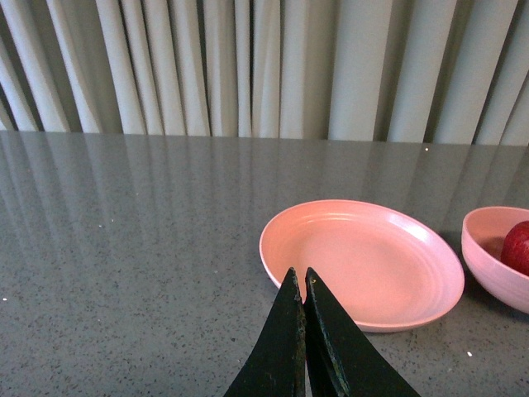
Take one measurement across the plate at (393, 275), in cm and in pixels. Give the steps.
Physical size ≈ 19.1 cm
Opposite edges: (275, 216), (451, 307)
Size in pixels = √((451 - 275)² + (307 - 216)²) = 198 px
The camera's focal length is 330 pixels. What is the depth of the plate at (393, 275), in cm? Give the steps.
Depth = focal length × physical size / size in pixels = 330 × 19.1 / 198 = 31.8 cm
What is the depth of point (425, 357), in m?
0.25
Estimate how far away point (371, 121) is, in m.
0.69
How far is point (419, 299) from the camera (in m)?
0.30
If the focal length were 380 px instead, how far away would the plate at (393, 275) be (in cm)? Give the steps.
Depth = focal length × physical size / size in pixels = 380 × 19.1 / 198 = 36.7 cm
